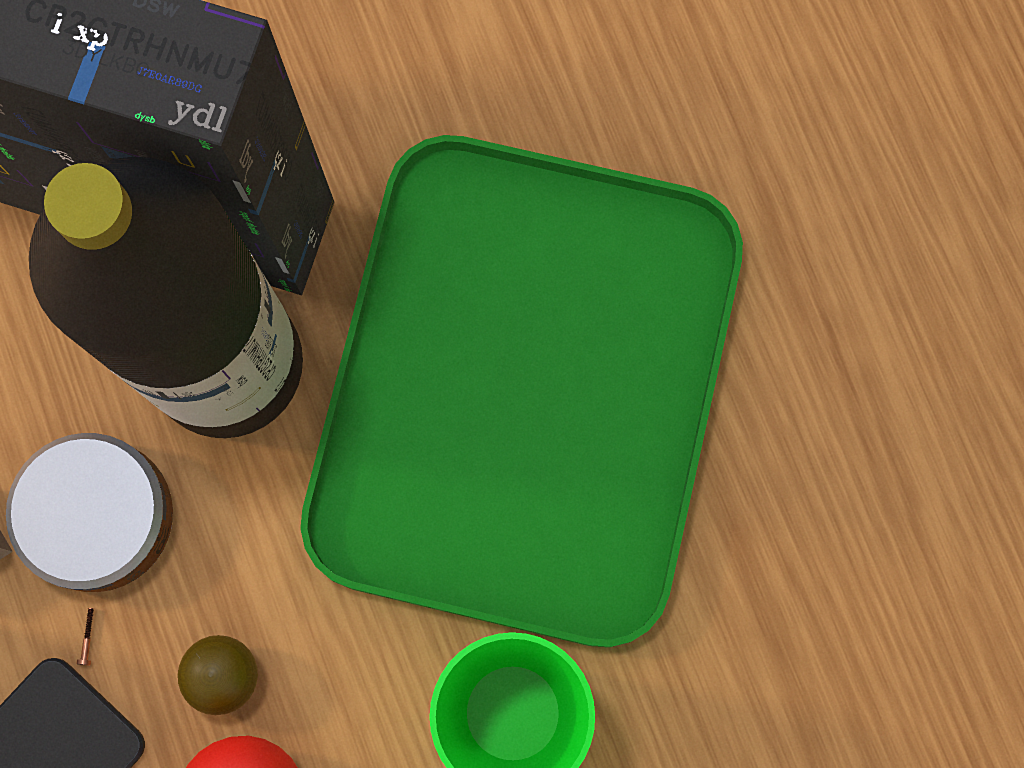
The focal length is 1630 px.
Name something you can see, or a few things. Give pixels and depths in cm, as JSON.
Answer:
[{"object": "can", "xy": [89, 513], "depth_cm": 87.6}, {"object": "bolt", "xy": [86, 640], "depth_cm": 89.2}]

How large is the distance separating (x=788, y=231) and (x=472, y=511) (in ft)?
0.801

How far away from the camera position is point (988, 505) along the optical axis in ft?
2.988

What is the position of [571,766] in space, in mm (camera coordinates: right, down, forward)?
(29, 184, 781)

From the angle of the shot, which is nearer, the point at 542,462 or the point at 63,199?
the point at 63,199

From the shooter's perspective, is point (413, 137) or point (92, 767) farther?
point (413, 137)

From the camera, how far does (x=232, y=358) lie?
2.514ft

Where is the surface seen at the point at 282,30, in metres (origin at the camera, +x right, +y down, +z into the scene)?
(-0.136, -0.210, 0.964)

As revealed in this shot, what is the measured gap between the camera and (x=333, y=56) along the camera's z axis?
96.1cm

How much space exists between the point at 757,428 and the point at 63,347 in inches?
15.65

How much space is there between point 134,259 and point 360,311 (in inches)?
10.71

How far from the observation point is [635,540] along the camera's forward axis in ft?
2.968

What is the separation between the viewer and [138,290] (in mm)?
662

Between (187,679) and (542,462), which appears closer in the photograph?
(187,679)

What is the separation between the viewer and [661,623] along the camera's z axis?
35.40 inches

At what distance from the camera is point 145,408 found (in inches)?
36.30

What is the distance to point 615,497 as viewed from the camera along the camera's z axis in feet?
2.982

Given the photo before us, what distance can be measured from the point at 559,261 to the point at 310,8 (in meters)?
0.214
